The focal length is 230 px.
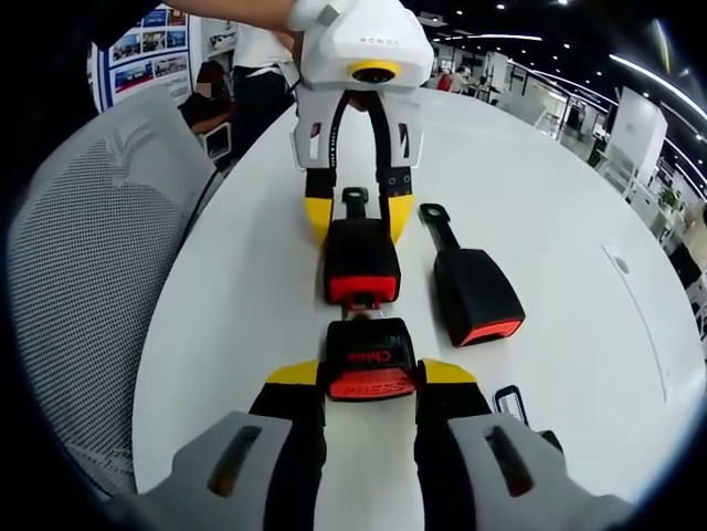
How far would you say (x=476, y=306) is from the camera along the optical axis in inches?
5.27

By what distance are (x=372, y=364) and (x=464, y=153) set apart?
1.353 ft

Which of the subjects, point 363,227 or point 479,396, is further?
point 363,227

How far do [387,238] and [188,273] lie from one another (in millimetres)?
186

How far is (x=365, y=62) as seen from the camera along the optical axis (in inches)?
4.03

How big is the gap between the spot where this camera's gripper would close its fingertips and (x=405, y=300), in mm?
64

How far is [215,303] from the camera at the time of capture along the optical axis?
16.1 cm

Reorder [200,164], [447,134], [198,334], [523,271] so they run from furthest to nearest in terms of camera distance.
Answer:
[447,134] → [200,164] → [523,271] → [198,334]

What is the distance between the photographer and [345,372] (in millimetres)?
111

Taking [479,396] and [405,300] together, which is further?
[405,300]

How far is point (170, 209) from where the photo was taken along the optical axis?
0.681 ft

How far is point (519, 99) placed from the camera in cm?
102.1

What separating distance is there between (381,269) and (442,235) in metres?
0.088

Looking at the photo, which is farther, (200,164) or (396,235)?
(200,164)

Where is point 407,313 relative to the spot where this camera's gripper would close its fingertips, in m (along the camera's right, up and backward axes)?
(0.029, 0.026, -0.038)

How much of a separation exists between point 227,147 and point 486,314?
75.45 inches

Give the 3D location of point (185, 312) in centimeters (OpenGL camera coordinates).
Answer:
(-14.8, -4.1, -15.2)

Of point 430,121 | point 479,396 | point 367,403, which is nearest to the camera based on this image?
point 479,396

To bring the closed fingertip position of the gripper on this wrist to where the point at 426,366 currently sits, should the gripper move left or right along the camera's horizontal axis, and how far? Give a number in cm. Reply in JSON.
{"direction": "right", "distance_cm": 2.7}

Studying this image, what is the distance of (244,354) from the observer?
13.7 centimetres

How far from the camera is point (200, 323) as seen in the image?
14.8 cm

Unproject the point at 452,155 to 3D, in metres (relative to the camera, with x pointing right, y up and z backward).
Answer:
(0.161, 0.191, -0.363)

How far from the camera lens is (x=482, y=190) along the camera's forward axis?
28.6cm

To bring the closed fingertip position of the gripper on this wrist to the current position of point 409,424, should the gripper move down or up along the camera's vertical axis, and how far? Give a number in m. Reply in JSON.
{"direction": "down", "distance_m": 0.033}

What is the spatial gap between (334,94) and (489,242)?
19.9 centimetres

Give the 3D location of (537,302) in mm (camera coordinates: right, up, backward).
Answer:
(161, -36, -168)

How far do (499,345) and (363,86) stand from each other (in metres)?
0.208
